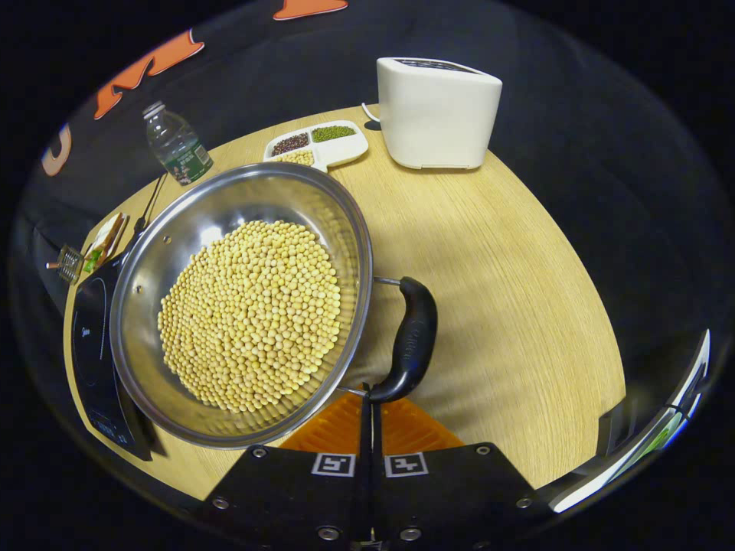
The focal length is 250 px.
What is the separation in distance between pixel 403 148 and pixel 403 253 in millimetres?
147

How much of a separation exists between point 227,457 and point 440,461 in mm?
210

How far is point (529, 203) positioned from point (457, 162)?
0.10 m

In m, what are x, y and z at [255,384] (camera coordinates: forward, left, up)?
(0.163, 0.087, -0.093)

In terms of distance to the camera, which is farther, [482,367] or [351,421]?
[482,367]

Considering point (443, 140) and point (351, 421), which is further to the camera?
point (443, 140)

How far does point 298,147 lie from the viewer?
13.10 inches

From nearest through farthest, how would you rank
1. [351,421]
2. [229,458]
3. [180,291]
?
[351,421], [229,458], [180,291]

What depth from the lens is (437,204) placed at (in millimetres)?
253

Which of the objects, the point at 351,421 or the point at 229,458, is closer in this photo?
the point at 351,421

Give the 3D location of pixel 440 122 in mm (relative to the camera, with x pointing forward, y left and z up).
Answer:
(213, -76, 185)

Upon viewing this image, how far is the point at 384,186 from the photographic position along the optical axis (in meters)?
0.28

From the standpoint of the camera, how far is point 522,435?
12.8cm

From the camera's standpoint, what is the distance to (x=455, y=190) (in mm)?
261

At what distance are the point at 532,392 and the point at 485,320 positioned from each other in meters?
0.08

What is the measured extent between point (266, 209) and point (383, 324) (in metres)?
0.17

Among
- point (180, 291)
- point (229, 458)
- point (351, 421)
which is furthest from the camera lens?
point (180, 291)

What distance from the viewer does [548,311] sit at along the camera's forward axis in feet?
0.59

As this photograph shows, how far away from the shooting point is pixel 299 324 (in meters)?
0.19

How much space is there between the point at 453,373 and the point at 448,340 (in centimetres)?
2.9

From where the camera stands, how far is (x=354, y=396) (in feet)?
0.39

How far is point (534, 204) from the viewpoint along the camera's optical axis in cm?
23.9

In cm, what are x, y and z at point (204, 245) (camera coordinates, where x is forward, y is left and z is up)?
(23.7, 18.1, 4.3)
